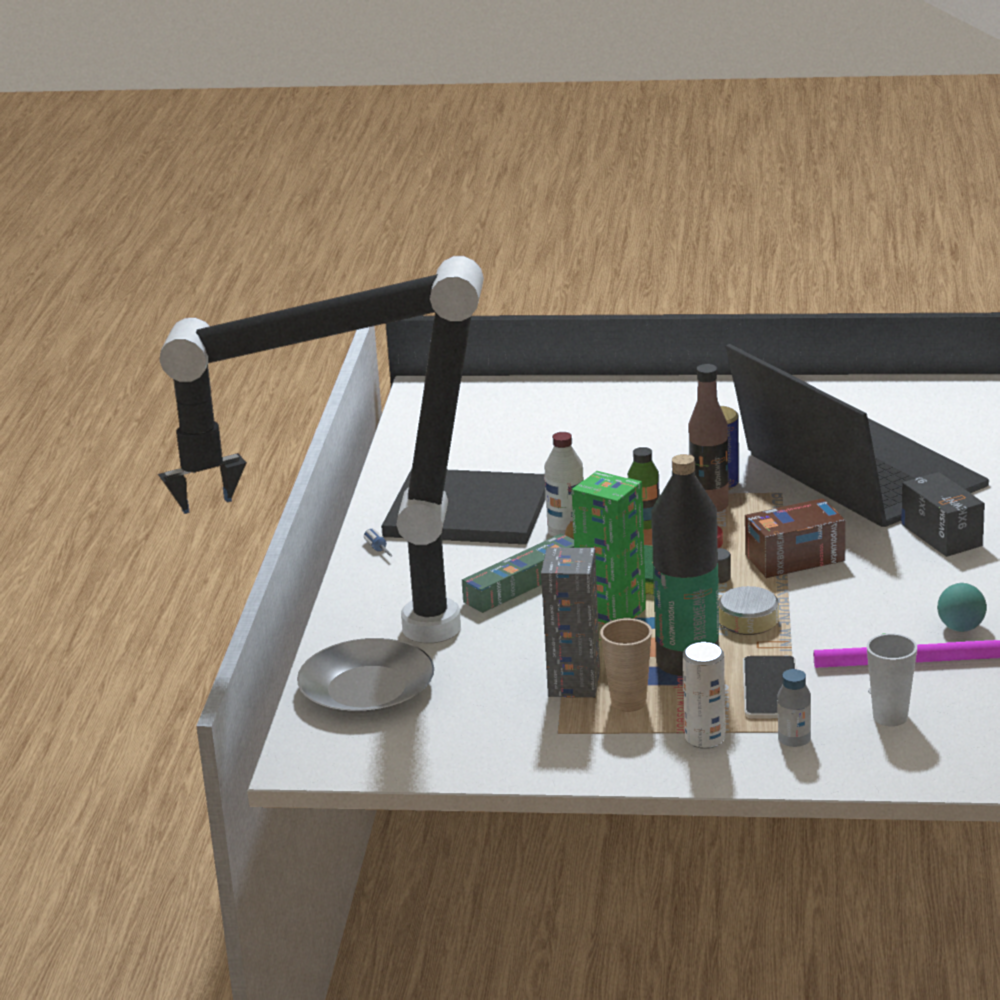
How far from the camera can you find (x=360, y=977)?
153.31 inches

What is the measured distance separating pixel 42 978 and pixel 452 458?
1066mm

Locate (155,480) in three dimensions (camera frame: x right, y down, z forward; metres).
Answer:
(-0.774, -0.044, 5.496)

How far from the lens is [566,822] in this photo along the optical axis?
4.238 meters

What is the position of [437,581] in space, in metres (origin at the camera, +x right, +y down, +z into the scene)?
(-0.088, 0.115, 3.442)

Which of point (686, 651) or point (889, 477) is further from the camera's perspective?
point (889, 477)

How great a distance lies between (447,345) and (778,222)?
355.3 cm

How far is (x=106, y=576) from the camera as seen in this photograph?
5.113 metres

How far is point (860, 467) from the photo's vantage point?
144.03 inches

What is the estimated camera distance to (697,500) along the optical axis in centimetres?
324.5

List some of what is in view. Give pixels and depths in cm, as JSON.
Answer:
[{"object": "can", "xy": [704, 695], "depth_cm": 314.6}, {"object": "ball", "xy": [962, 607], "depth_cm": 337.4}]

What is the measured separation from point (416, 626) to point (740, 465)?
0.712m

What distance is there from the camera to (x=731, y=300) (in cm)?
621.7

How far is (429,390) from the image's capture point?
3.303 meters

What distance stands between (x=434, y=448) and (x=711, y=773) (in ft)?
1.931

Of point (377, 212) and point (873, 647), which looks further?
point (377, 212)

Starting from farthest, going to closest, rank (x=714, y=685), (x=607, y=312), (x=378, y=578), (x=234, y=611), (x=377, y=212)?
1. (x=377, y=212)
2. (x=607, y=312)
3. (x=234, y=611)
4. (x=378, y=578)
5. (x=714, y=685)

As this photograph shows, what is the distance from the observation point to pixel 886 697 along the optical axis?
10.467 ft
